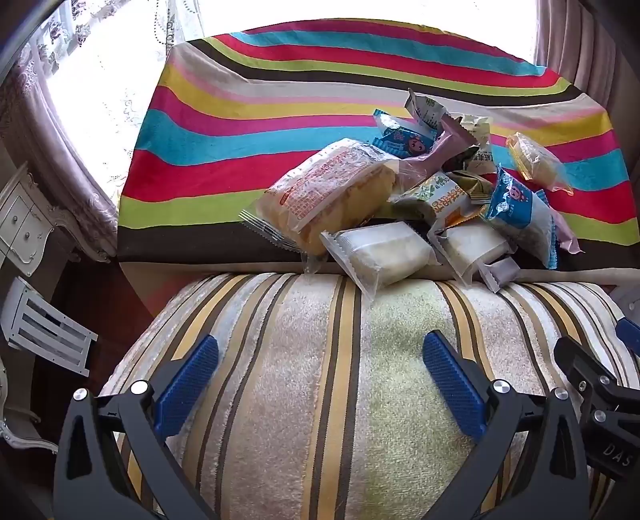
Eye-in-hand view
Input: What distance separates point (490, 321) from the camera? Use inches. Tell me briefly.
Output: From the lens, point (490, 321) is about 4 inches away.
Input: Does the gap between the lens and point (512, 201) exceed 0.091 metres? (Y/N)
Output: Y.
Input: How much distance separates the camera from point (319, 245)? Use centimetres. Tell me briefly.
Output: Seen from the camera, point (319, 245) lies at a depth of 16 centimetres.
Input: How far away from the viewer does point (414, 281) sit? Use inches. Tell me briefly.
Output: The estimated depth of point (414, 281) from the camera is 6 inches.
